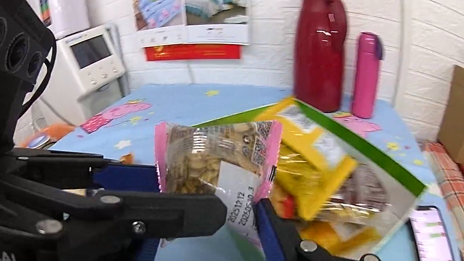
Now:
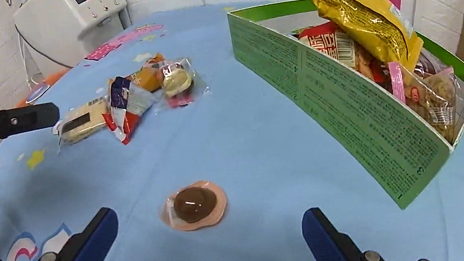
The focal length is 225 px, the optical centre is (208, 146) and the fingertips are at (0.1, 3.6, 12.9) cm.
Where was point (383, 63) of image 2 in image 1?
[295, 201]
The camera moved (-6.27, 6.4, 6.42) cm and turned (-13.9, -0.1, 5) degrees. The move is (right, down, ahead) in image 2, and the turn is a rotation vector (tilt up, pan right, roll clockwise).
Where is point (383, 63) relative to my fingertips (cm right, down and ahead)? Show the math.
Match in image 1: (295, 201)
Lens distortion: too large to triangulate
Estimated depth ≈ 13.4 cm
Right of the camera ≈ 14.4 cm
Down from the camera ≈ -6.8 cm
From the fingertips = (right, down, depth) − fingertips = (14.4, -6.8, 13.4) − (0.1, 3.6, 12.9) = (14.3, -10.4, 0.5) cm
Would the fingertips close on that exact spot? no
